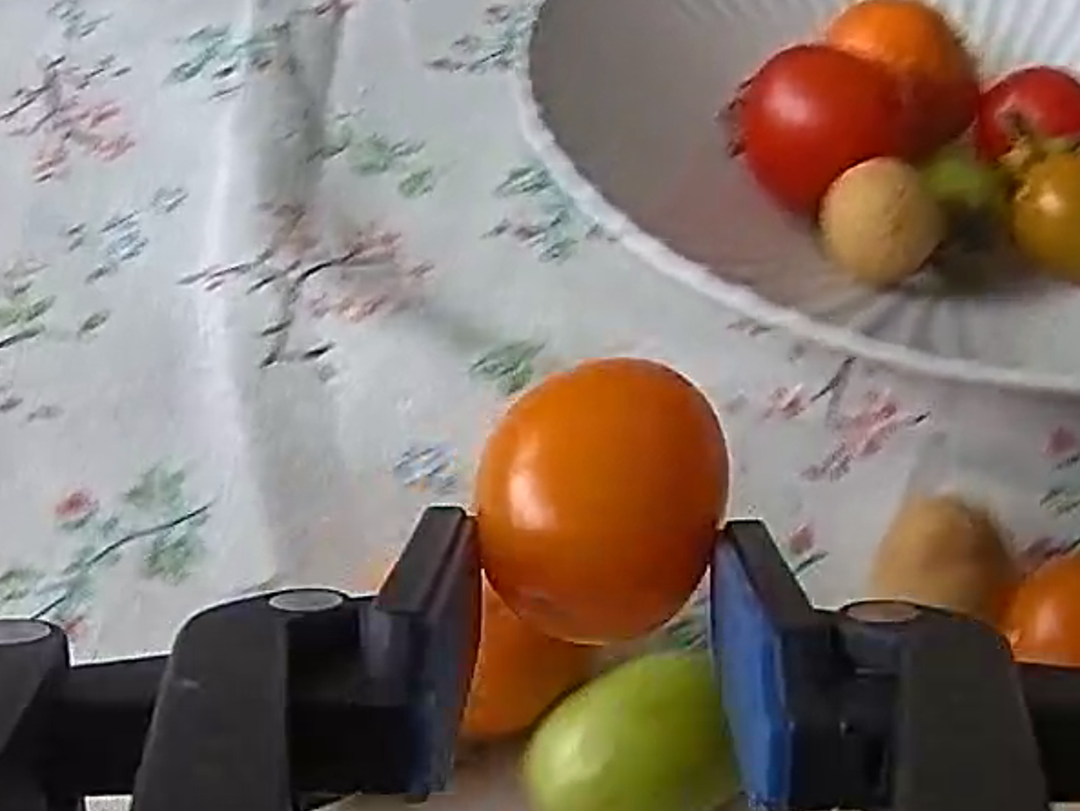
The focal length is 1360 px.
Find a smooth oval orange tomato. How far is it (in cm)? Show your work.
Position in the image: (900, 35)
Endpoints: (862, 0), (964, 129)
Span in pixels = √((964 - 862)² + (129 - 0)²) = 164 px
Real span ≈ 4.0 cm
Distance from the camera = focal length × real span / span in pixels = 1360 × 4.0 / 164 = 33.2 cm
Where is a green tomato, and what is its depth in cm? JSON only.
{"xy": [636, 751], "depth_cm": 18.9}
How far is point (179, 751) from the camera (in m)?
0.08
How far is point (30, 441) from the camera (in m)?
0.25
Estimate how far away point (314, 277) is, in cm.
29.1
